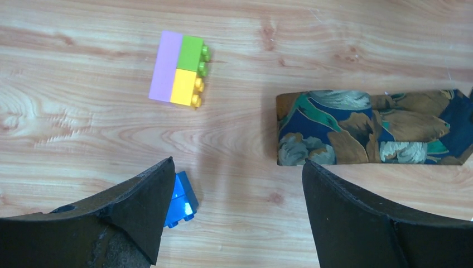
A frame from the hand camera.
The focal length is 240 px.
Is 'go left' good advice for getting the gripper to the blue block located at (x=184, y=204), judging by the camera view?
Yes

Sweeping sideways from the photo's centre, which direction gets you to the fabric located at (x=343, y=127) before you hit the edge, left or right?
Right

